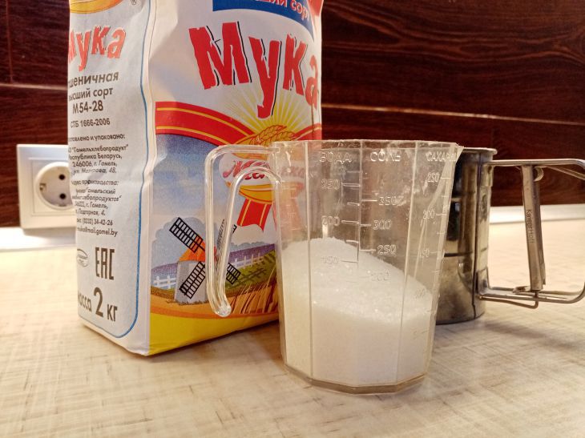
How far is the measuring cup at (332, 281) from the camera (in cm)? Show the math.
Edge pixels: (205, 266), (441, 266)
Physical size: about 10.0 cm
Apparent size = 441 - 205 = 236 px
Focal length: about 440 px
Distance = focal length * physical size / apparent size = 440 * 10.0 / 236 = 18.6 cm
